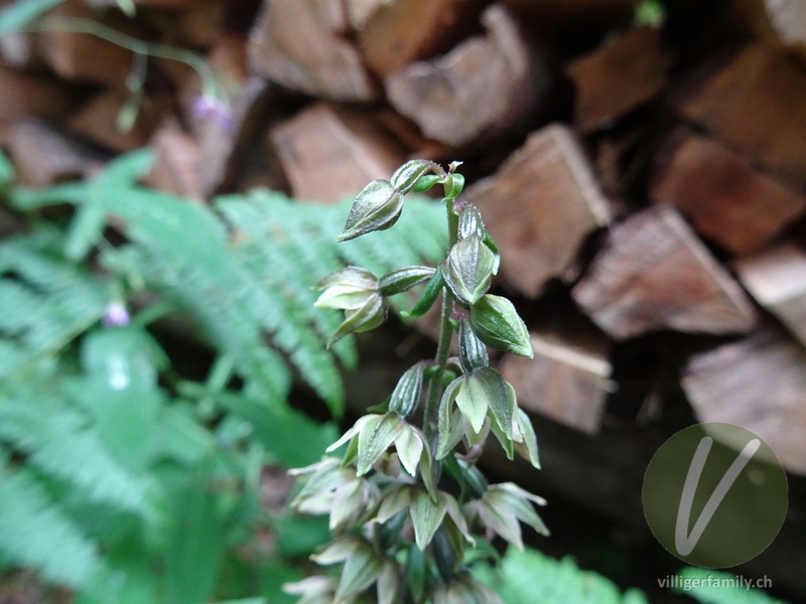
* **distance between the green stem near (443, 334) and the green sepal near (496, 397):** 2.1 centimeters
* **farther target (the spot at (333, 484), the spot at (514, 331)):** The spot at (333, 484)
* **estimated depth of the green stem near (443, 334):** 14.1 centimeters
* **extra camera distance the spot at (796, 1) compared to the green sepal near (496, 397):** 8.4 centimeters
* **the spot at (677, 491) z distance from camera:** 16.9 centimeters
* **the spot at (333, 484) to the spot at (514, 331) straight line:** 5.6 centimeters
